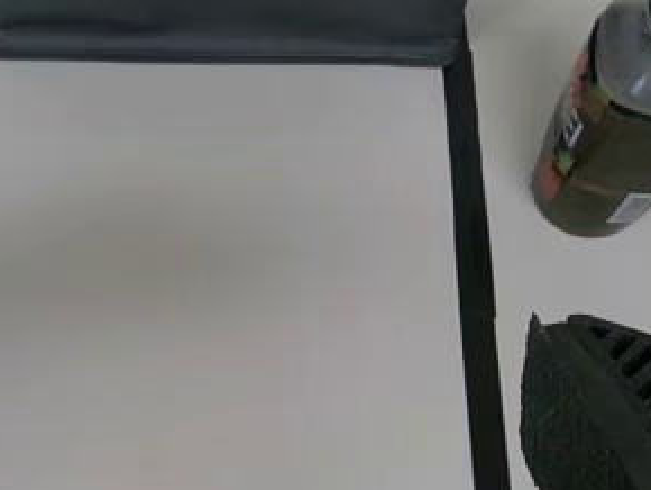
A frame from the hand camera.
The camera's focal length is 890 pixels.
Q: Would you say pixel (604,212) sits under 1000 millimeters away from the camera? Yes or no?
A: Yes.
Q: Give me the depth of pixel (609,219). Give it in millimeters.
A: 477 millimeters.
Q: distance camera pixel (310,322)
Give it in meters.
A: 0.470 meters.
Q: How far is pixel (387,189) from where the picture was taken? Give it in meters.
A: 0.512 meters.
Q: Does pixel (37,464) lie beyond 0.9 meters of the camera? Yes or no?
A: No.
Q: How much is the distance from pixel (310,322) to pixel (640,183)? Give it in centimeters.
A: 18.0 centimeters.
